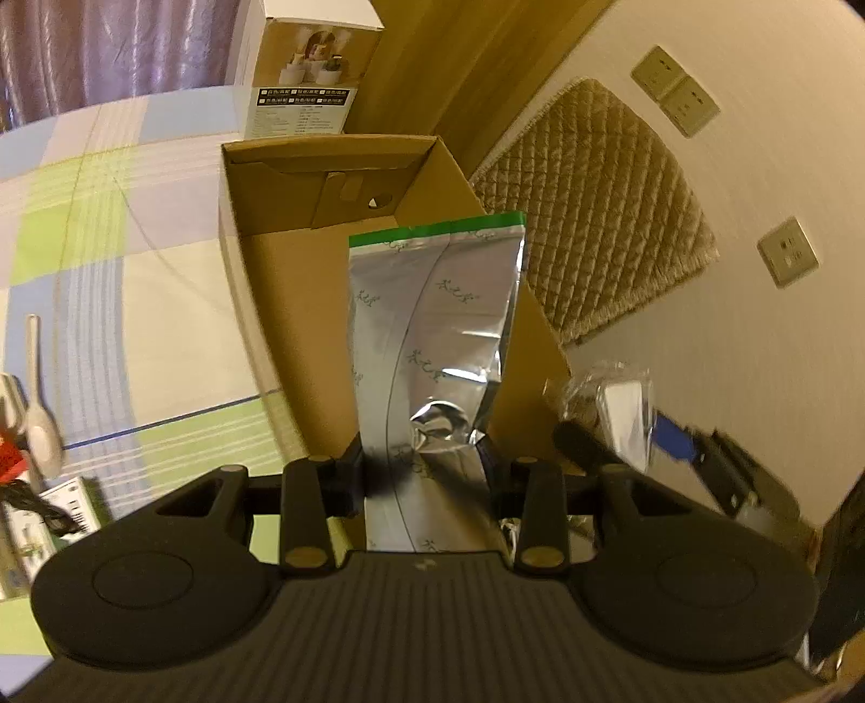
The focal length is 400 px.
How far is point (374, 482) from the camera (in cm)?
12.4
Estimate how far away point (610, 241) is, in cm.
63.7
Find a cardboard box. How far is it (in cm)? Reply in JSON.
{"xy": [298, 57], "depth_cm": 33.0}
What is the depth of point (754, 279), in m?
0.491
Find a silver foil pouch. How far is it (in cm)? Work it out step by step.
Location: (433, 291)
Opposite edges: (355, 382), (500, 381)
Span in the image = sqrt((500 - 355)**2 + (382 - 381)**2) = 145 px
True span ~ 4.6 cm
Distance = focal length * true span / span in the image = 400 * 4.6 / 145 = 12.7 cm
